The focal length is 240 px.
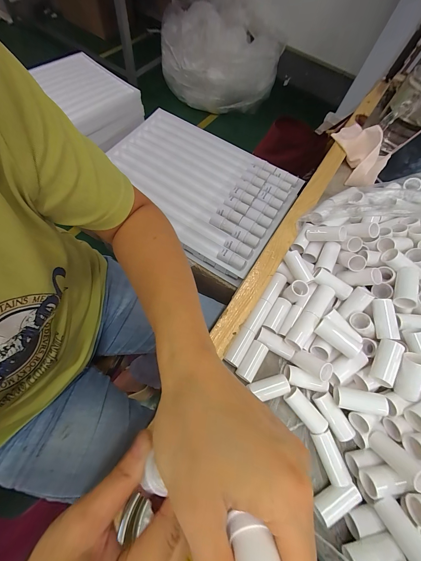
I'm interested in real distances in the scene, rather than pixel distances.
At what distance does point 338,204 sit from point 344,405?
266 mm

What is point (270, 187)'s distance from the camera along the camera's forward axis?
54.9cm

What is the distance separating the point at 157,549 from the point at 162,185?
0.555 meters

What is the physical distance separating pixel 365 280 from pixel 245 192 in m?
0.321

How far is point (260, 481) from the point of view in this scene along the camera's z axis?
120 mm

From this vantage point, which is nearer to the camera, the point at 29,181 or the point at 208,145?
the point at 29,181

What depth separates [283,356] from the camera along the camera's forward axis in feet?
1.030

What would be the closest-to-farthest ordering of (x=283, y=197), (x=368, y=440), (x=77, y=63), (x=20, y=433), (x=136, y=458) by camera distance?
(x=136, y=458), (x=368, y=440), (x=20, y=433), (x=283, y=197), (x=77, y=63)

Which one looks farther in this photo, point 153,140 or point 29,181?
point 153,140

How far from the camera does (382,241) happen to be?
12.93 inches

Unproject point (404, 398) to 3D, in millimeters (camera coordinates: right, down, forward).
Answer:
(203, 121, 281)

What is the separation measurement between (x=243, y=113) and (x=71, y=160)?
5.015ft

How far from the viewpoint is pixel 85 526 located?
15.1 cm

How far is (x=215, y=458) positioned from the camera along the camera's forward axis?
12.2cm

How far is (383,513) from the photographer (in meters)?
0.257

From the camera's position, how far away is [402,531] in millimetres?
246

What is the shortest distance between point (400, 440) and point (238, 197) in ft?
1.480

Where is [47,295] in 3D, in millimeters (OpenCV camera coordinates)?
(-171, 13, 239)

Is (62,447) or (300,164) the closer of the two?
(62,447)

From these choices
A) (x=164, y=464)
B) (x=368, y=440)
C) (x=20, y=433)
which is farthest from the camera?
(x=20, y=433)

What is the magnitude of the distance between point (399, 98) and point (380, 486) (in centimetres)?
55.6

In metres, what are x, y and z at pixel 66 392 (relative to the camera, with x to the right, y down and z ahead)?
(-0.226, 0.170, 0.373)

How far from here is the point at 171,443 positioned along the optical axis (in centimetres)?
13.1
